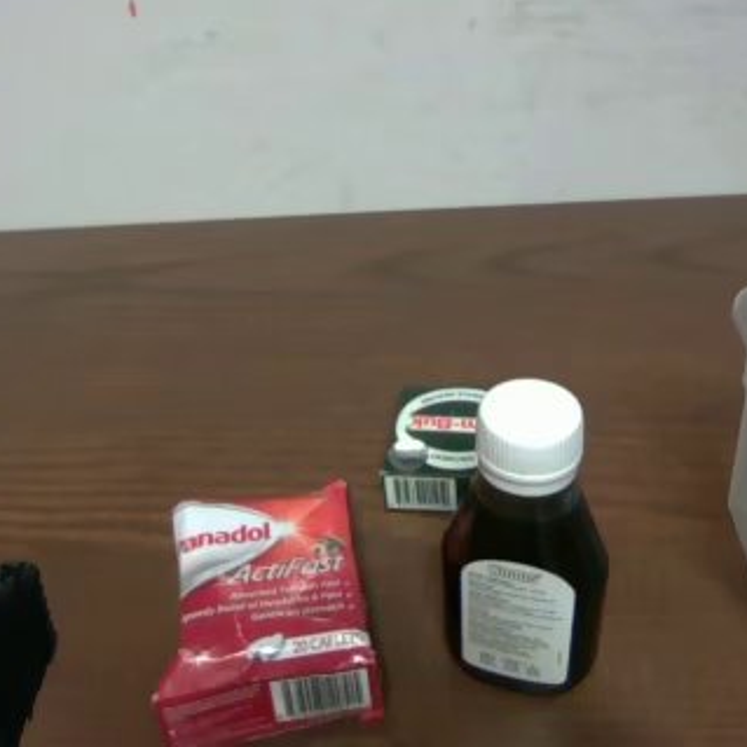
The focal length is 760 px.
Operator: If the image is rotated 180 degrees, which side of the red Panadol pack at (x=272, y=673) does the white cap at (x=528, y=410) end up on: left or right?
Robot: left
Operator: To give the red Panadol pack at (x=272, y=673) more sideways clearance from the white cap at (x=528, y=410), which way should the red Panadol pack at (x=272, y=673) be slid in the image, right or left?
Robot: left
